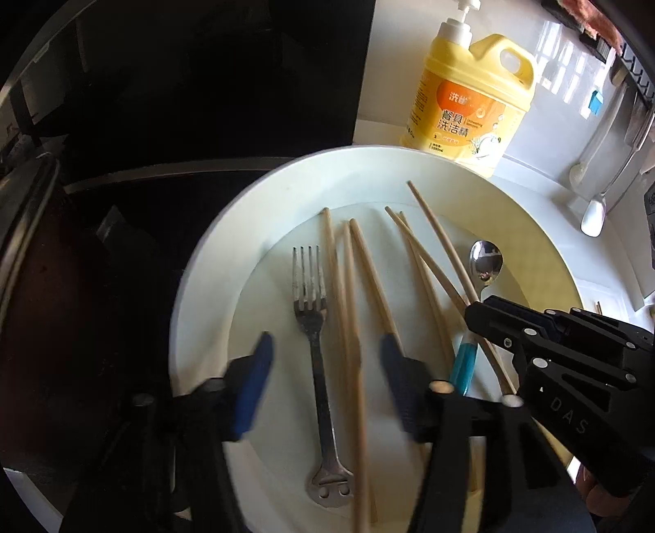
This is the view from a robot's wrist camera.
Question: How far is point x=375, y=103 from where the picture was taken? Tell me briefly.
Answer: Somewhere near 278 mm.

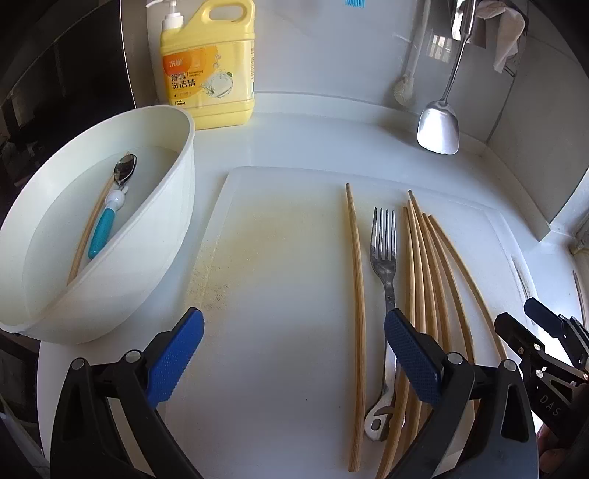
Question: How far is point x=379, y=132 from where the picture was taken? Tell me briefly.
Answer: Somewhere near 342 mm.

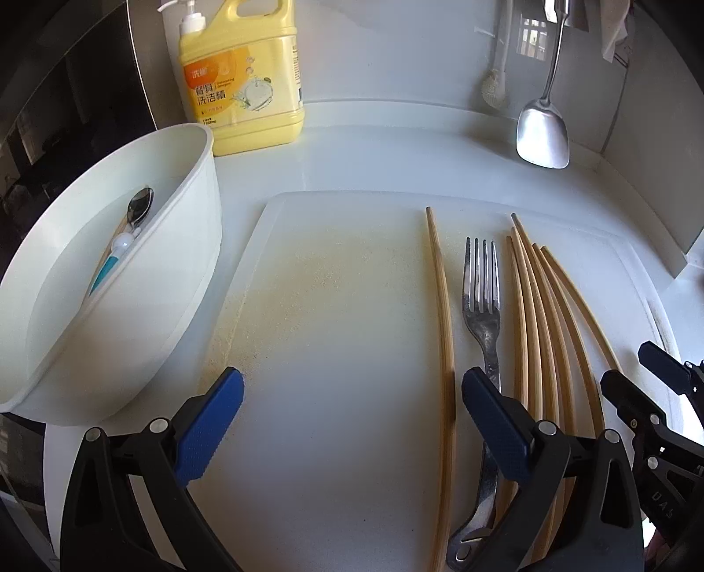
Question: How far is point x=331, y=206 from where the picture was taken? Tell me briefly.
Answer: Somewhere near 194 mm.

